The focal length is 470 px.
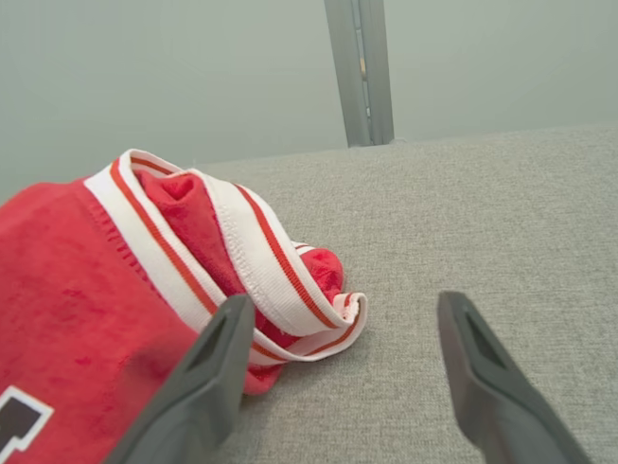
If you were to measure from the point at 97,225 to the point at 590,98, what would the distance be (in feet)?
2.31

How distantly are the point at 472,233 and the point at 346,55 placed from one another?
48.4 cm

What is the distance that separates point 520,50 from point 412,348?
0.58 m

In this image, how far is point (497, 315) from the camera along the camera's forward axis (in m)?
0.20

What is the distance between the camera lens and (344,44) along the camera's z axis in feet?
2.19

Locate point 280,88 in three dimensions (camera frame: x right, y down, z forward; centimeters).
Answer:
(-4.1, -21.0, 71.3)

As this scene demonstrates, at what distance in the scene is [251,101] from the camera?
2.396 ft

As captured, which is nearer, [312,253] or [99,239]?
[99,239]

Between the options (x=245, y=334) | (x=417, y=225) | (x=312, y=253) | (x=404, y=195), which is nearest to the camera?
(x=245, y=334)

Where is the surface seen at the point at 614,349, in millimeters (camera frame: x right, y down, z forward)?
(123, 48, 179)

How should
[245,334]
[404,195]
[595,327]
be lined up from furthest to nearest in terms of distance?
[404,195], [595,327], [245,334]

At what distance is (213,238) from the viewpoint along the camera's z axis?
0.17 m

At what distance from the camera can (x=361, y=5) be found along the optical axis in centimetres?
63.8

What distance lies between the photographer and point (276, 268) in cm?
17.2

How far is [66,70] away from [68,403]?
0.74 metres

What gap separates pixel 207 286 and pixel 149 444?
97mm

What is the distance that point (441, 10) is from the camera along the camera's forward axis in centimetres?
62.7

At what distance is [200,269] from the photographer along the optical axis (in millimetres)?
163

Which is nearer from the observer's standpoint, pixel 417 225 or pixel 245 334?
pixel 245 334

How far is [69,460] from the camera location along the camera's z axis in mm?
126

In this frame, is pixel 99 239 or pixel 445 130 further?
pixel 445 130

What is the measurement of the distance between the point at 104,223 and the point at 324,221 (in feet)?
0.53

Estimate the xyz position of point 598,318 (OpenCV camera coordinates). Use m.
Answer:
(0.125, 0.038, 0.194)
